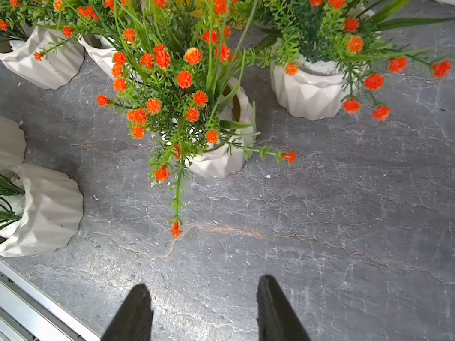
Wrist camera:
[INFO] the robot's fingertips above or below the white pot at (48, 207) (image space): below
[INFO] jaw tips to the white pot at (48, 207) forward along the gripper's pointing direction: 17.5 centimetres
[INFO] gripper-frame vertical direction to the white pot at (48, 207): down
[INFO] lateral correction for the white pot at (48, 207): left by 15.6 centimetres
